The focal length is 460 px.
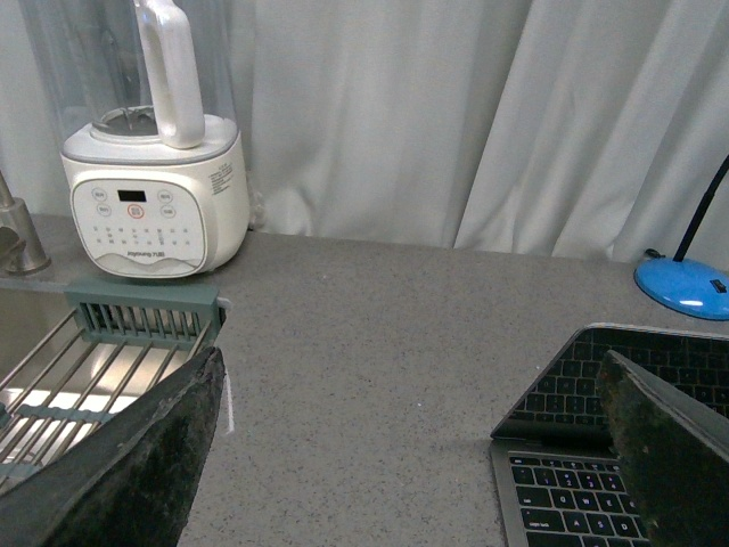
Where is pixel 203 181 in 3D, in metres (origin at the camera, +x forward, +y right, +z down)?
(0.539, -0.191, -0.117)

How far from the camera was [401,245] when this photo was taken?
732mm

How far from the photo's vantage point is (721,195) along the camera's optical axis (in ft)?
2.176

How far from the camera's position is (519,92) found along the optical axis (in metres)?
0.595

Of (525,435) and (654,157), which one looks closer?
(525,435)

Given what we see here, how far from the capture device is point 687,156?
0.632m

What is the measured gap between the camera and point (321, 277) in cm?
63.8

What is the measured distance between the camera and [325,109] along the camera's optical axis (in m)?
0.658

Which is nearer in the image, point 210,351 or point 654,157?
point 210,351

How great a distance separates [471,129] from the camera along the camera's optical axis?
637 mm

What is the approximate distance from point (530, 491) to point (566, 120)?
1.642 feet

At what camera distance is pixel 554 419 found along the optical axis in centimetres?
37.8

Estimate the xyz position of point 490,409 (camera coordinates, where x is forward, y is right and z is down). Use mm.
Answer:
(459, 128, 131)

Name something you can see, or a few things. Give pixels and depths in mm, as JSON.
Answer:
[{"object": "white blender", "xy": [154, 194], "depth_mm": 519}, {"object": "rack", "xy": [104, 354], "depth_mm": 573}]

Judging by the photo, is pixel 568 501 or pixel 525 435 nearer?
pixel 568 501

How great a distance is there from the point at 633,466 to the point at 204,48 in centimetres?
65.5

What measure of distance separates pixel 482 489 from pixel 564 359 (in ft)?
0.518

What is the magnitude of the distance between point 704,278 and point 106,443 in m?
0.782
